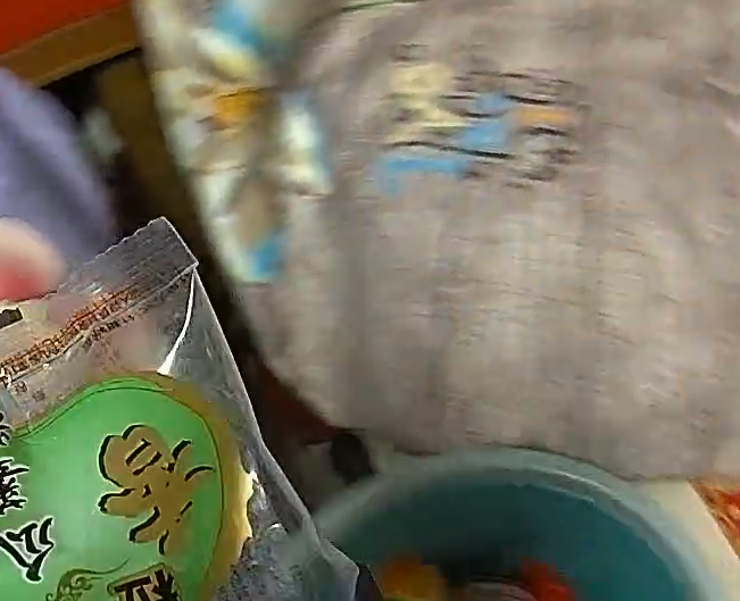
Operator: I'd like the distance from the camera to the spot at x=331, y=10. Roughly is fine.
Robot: 0.48 meters
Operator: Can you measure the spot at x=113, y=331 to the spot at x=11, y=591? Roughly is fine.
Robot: 0.05 meters
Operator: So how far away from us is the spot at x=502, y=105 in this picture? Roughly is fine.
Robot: 0.42 meters
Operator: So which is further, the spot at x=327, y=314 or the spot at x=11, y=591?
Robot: the spot at x=327, y=314
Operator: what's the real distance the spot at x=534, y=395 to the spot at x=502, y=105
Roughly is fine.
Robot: 0.18 meters
